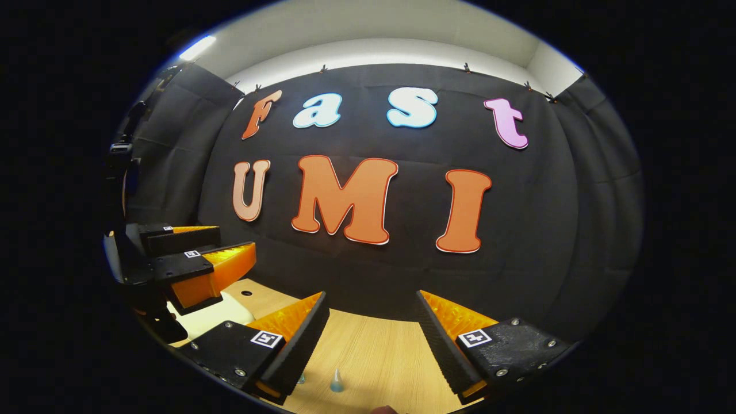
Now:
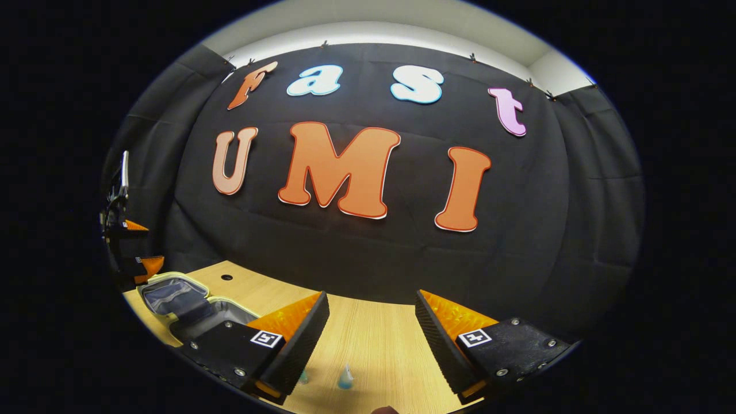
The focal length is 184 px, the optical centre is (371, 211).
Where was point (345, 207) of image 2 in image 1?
[351, 234]
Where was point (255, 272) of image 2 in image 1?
[273, 289]
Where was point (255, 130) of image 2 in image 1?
[268, 162]
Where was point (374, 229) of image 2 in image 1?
[378, 254]
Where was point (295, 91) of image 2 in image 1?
[300, 123]
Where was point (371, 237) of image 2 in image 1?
[376, 260]
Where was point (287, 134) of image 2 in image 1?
[296, 167]
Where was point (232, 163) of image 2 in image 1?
[249, 192]
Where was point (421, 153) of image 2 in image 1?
[419, 180]
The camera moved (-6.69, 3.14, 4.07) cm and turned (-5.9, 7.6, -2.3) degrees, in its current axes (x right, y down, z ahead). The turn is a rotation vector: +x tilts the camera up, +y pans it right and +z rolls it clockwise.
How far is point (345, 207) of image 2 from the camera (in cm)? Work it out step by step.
In image 1: (351, 234)
Lens distortion: small
With the camera's turn undone = (351, 234) rotated by (5.9, -7.6, 2.3) degrees = (325, 214)
Parallax in x = 325 - 345 = -20 px
Pixels from centre = 325 - 371 = -46 px
Depth = (focal length * move right - pixels from centre * move ahead) / parallax = (184 * (-6.69) - (-46) * 4.07) / (-20) = (-1230.96 - (-187.22)) / (-20) = -1043.74 / (-20) = 52.2 cm
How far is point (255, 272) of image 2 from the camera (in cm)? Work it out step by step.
In image 1: (273, 289)
Lens distortion: too large to triangulate
Estimated depth ≈ 63.4 cm
